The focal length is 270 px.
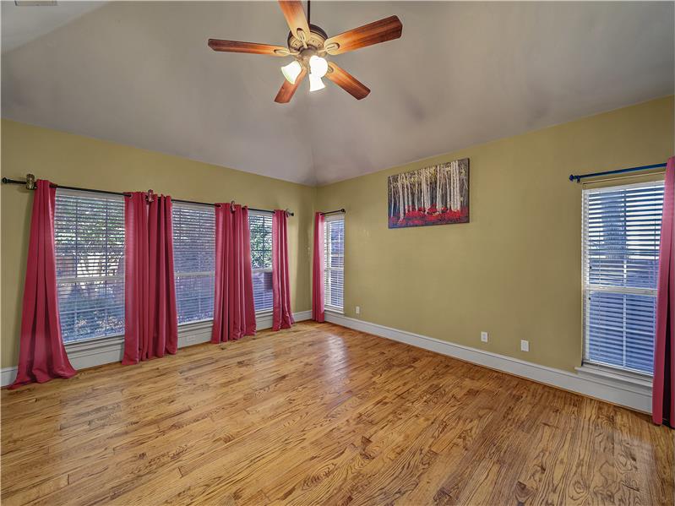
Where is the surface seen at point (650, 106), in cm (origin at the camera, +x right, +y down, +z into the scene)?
(265, -124, 232)

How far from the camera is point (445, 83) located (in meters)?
2.77

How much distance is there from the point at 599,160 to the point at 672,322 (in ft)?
4.82

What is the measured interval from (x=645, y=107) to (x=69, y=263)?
5825mm

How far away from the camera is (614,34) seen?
204 centimetres

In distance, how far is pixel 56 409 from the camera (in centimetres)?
235

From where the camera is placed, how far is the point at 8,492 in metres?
1.52

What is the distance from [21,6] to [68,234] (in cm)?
204

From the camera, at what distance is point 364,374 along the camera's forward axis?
9.86 feet

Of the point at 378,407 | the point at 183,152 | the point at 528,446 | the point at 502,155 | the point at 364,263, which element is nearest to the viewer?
the point at 528,446

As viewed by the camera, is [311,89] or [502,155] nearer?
[311,89]

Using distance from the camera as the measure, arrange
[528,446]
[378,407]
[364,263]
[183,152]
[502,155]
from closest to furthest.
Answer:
[528,446]
[378,407]
[502,155]
[183,152]
[364,263]

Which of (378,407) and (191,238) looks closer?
(378,407)

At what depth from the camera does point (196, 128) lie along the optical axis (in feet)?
11.7

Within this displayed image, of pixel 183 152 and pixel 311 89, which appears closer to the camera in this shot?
pixel 311 89

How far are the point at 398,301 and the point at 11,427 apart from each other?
4.02m

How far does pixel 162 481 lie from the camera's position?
1623 millimetres

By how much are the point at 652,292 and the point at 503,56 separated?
2387 mm

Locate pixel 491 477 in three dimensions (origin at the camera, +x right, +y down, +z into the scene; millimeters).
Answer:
(922, 1349, 1648)

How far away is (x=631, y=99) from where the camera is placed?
2.36 m

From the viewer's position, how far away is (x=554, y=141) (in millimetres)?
2791

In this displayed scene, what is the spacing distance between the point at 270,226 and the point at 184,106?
6.98 feet

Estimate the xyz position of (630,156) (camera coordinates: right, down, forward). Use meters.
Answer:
(2.56, -0.84, 2.40)
